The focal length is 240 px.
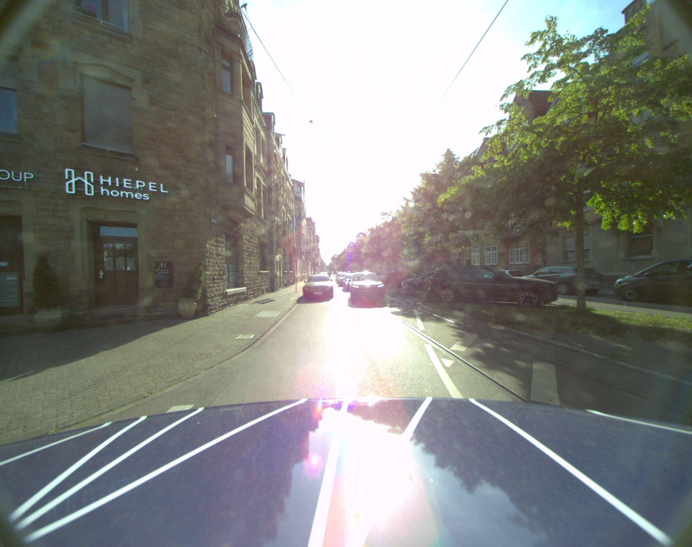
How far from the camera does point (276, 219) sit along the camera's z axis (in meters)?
19.7

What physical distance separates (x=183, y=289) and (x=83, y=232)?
9.54 feet

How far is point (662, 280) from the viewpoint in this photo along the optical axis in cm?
961

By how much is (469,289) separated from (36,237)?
13735 mm

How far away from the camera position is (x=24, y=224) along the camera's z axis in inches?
246

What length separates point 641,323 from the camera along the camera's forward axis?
616cm

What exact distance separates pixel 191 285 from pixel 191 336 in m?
1.98

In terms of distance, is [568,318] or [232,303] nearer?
[568,318]

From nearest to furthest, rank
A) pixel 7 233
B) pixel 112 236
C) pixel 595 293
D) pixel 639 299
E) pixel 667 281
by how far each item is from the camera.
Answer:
1. pixel 7 233
2. pixel 667 281
3. pixel 639 299
4. pixel 112 236
5. pixel 595 293

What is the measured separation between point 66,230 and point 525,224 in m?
13.7

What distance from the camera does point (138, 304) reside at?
7.40 meters

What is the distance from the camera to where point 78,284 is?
675 cm

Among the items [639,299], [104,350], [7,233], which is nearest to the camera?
[104,350]

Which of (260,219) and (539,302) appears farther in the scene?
(260,219)

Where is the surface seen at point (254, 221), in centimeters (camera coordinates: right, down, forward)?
(-546, -321, 1431)

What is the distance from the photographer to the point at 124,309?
7698mm

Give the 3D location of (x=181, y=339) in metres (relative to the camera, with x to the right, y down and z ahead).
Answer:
(-4.22, 1.60, 6.20)

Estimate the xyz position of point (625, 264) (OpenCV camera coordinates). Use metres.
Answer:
(16.64, -0.73, 14.55)

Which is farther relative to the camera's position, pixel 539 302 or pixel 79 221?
pixel 539 302

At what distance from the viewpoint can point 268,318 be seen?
902 centimetres

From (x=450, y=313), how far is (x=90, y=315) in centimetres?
1144

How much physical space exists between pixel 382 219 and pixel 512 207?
17.0 metres

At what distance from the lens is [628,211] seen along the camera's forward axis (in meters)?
6.23
